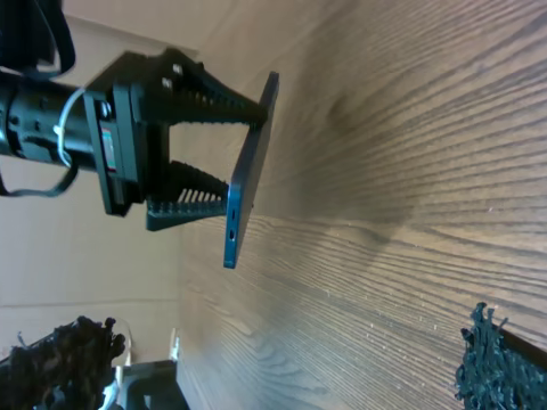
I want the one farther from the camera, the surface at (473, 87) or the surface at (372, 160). The surface at (372, 160)
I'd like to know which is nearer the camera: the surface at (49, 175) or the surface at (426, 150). The surface at (426, 150)
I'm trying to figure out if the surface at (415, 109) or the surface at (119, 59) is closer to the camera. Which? The surface at (119, 59)
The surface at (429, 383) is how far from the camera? 24.5 cm
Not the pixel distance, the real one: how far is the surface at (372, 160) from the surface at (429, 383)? 17.2 cm
